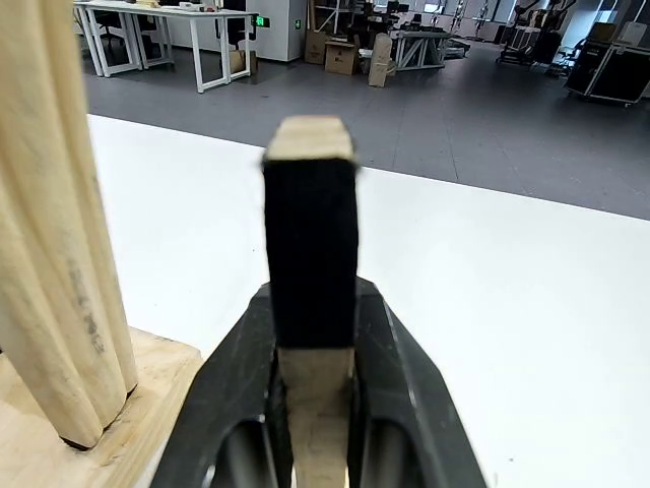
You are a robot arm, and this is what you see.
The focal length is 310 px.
nearer item, pixel (320, 366) vs pixel (520, 380) - Pixel (320, 366)
pixel (312, 461) camera range - 7.3 centimeters
pixel (564, 425) vs pixel (185, 296) farther - Pixel (185, 296)
depth at pixel (533, 425) - 18.1 centimeters
pixel (520, 380) distance from pixel (312, 461) - 18.9 centimeters
distance between pixel (564, 425) and pixel (185, 296) - 26.8 centimeters
